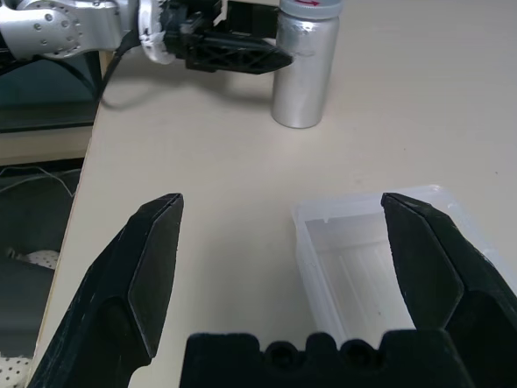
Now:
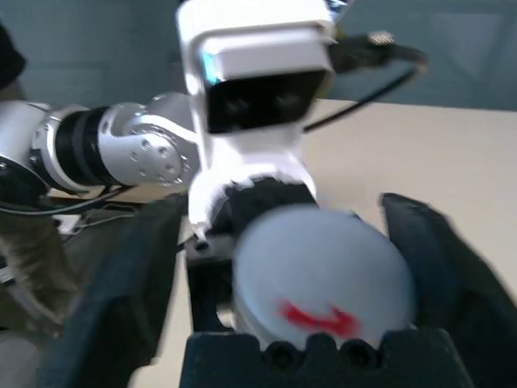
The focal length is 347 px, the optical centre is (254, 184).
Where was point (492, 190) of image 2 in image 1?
[381, 43]
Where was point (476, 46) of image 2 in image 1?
out of view
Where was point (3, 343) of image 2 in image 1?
out of view
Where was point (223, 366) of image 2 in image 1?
on the gripper
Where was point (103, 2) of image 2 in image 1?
out of view
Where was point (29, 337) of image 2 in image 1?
out of view
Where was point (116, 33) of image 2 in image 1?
out of view
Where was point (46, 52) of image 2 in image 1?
out of view
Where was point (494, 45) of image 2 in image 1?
out of view
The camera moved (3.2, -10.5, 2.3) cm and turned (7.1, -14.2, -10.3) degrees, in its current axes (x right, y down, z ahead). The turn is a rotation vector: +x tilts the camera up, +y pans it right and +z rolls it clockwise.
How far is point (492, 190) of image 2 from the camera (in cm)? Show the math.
In image 1: (381, 43)
Lens distortion: small
With the camera's turn undone = (381, 43) rotated by (-7.1, 14.2, 10.3) degrees = (506, 110)
Shift in y = 110 − 190 = -80 px
Pixels from centre = 110 − 184 = -74 px
Depth = (focal length × move down − pixels from centre × move ahead) / shift = (347 × (-10.5) − (-74) × 2.3) / (-80) = (-3643.5 − (-170.2)) / (-80) = -3473.3 / (-80) = 43.4 cm
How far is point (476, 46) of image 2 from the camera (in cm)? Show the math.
In image 1: out of view, so can't triangulate
Estimated depth ≈ 99.2 cm
